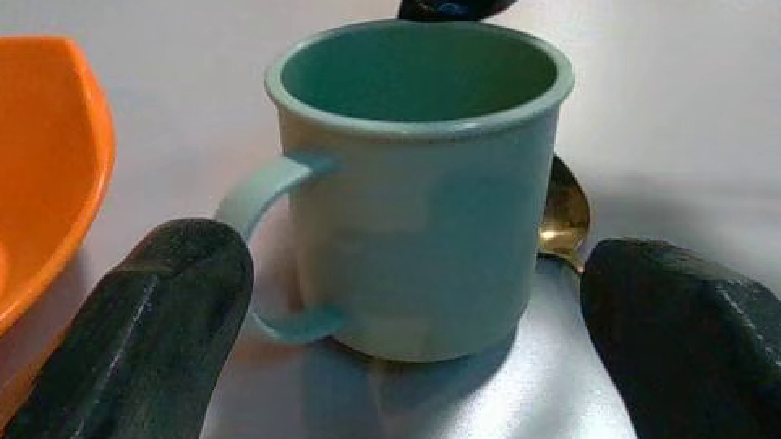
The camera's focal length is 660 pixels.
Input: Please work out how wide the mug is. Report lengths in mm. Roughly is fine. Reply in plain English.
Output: It measures about 77 millimetres.
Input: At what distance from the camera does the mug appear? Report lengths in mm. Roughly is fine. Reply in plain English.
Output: Roughly 162 millimetres.
